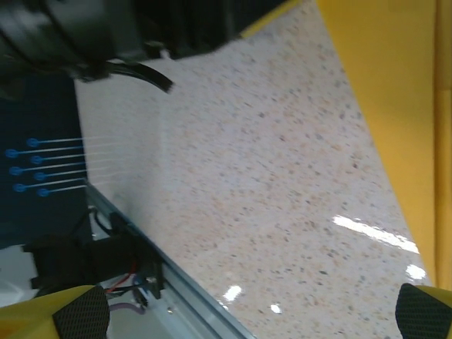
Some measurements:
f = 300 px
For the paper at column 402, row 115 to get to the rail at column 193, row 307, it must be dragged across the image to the left.
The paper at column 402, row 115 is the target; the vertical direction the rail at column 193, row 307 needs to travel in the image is up.
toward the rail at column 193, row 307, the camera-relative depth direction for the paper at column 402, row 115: farther
